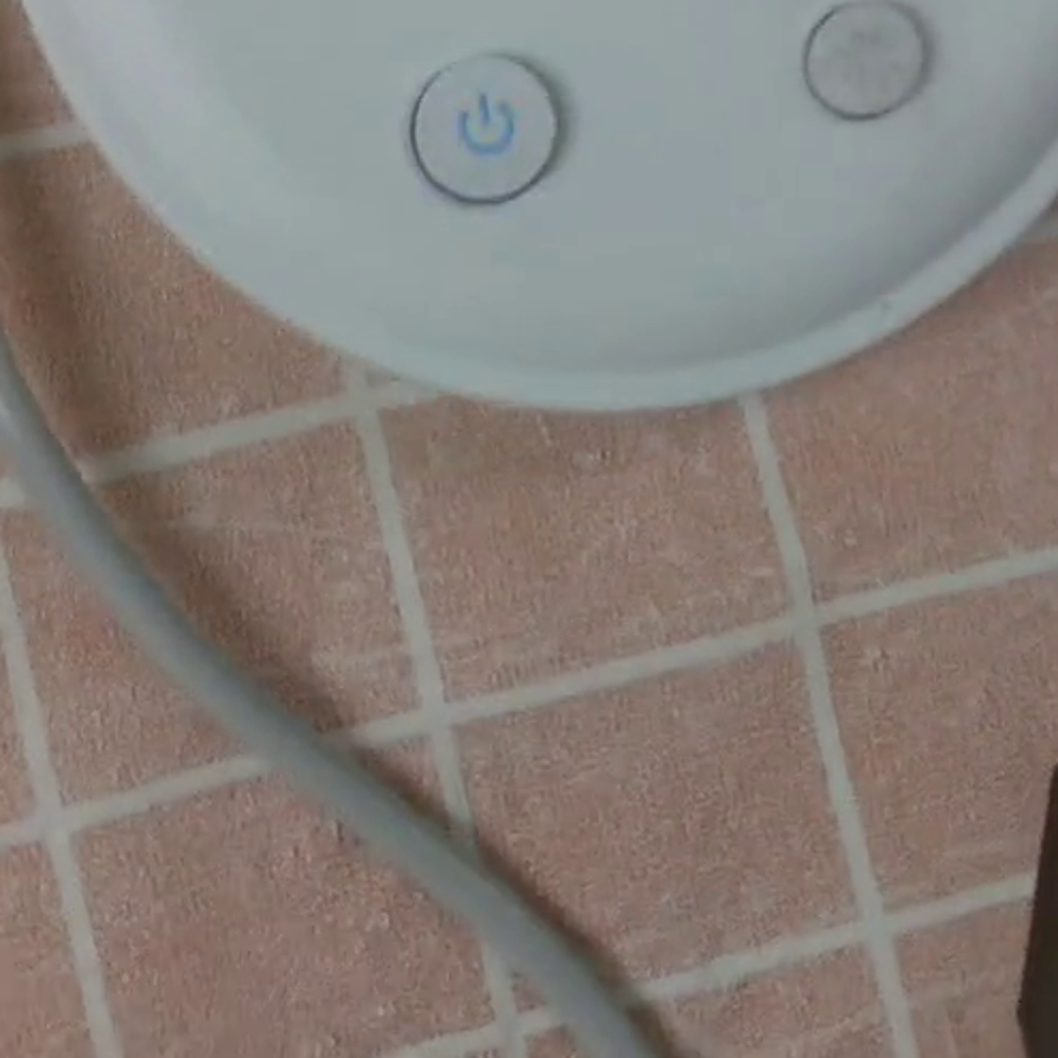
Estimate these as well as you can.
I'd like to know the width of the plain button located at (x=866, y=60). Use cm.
1.5 cm
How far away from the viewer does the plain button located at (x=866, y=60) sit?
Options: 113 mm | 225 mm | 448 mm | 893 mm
225 mm
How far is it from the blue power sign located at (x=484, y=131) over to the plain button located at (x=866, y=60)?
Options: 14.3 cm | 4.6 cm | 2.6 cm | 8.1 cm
4.6 cm
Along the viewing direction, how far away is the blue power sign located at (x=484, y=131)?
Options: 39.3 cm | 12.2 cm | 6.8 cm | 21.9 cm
21.9 cm
